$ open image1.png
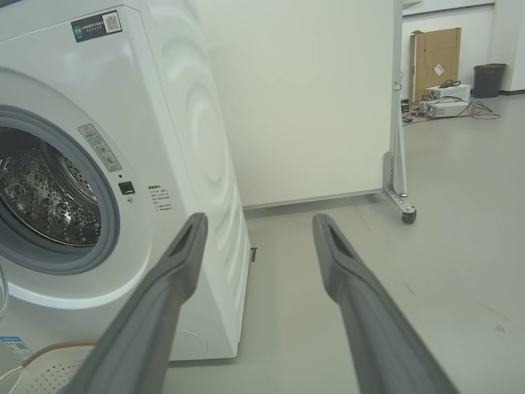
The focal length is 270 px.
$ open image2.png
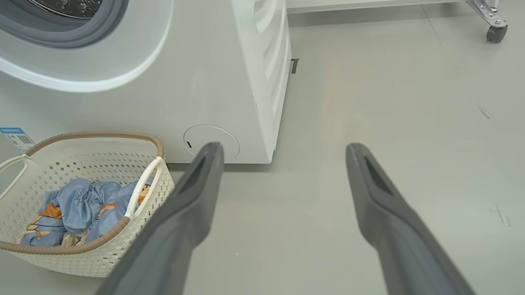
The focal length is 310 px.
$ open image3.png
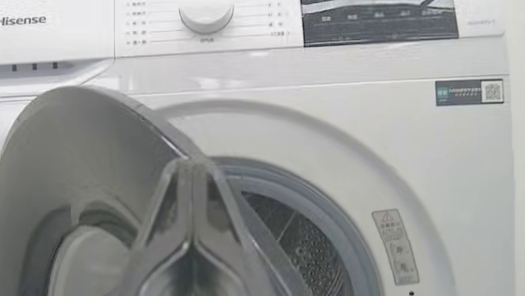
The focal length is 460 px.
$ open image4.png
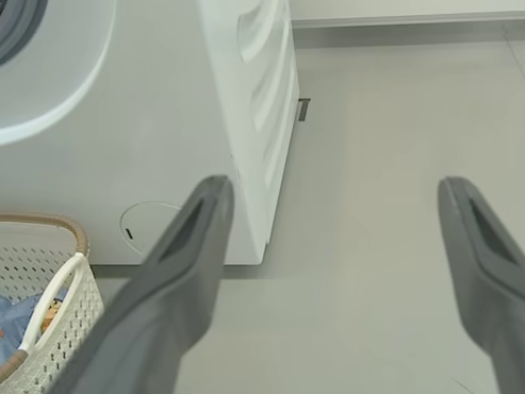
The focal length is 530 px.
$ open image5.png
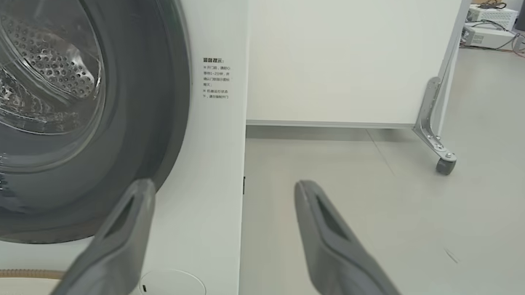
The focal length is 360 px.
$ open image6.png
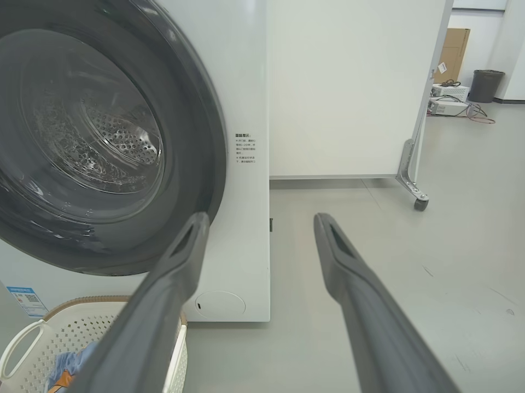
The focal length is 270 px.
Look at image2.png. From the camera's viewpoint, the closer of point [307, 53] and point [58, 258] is point [58, 258].
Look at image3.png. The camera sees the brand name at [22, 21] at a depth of 47.2 centimeters.
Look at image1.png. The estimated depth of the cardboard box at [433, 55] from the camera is 256.1 centimeters.
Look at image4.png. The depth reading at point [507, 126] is 85.3 centimeters.
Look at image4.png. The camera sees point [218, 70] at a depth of 49.5 centimeters.
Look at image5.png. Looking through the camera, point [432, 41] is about 105.7 centimeters away.
